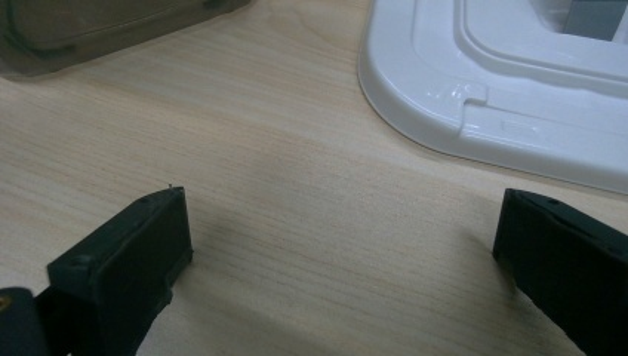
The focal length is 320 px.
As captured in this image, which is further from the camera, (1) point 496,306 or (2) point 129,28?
(2) point 129,28

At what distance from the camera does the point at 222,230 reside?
10.0 cm

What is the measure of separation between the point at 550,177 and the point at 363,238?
67 millimetres

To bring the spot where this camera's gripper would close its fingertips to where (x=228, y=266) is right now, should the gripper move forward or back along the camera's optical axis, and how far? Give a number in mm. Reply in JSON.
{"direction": "back", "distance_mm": 17}

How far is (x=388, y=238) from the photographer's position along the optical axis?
99mm

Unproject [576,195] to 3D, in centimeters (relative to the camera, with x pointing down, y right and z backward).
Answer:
(0.6, 8.7, -10.5)

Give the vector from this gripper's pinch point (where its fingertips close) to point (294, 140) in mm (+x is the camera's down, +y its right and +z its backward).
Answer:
(-20, -16, -3)

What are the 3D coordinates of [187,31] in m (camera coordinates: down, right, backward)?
(-0.065, -0.056, -0.142)

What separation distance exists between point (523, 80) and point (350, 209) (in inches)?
3.27

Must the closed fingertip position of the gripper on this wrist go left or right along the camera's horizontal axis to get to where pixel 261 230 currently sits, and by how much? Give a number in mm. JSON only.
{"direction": "left", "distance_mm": 25}

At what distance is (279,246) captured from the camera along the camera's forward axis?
0.098 metres

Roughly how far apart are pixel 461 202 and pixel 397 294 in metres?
0.037

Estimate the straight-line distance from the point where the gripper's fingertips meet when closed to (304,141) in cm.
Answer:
2.3

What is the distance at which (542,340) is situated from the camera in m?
0.086

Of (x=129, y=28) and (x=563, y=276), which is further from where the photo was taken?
(x=129, y=28)

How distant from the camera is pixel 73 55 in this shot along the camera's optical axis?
0.438ft

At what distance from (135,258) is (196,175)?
0.050m

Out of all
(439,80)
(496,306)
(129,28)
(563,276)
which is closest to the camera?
(563,276)

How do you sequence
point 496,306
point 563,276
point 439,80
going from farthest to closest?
point 439,80
point 496,306
point 563,276

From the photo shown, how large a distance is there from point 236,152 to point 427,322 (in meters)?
0.080

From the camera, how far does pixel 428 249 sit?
0.097m

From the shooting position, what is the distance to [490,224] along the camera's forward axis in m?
0.101

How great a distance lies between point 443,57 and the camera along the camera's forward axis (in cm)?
12.3

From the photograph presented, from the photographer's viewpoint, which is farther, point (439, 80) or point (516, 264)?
point (439, 80)

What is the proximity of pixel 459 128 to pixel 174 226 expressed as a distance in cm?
8.9

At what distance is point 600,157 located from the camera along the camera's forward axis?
0.101 m

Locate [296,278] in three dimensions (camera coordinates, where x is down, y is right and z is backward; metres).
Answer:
(0.029, -0.005, -0.093)
